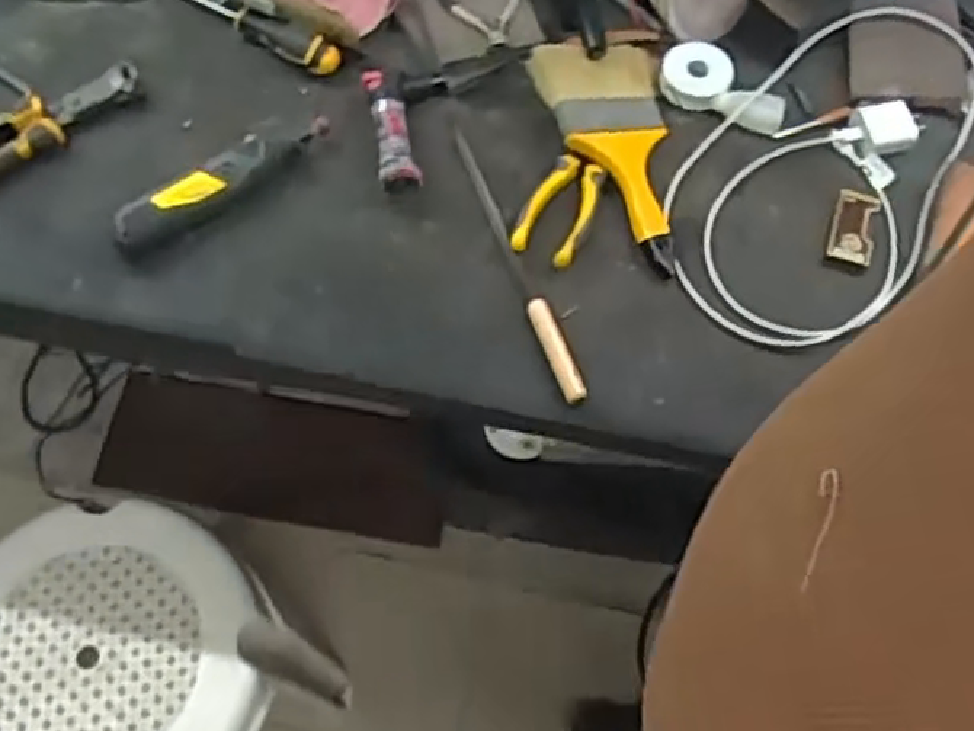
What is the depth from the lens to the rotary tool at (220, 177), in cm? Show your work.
Opposite edges: (114, 242), (327, 119)
Real span across the view ≈ 20.6 cm
Apparent span = √((327 − 114)² + (242 − 119)²) = 246 px
Focal length ≈ 1030 px
Depth = focal length × real span ÷ apparent span = 1030 × 20.6 ÷ 246 = 86.3 cm
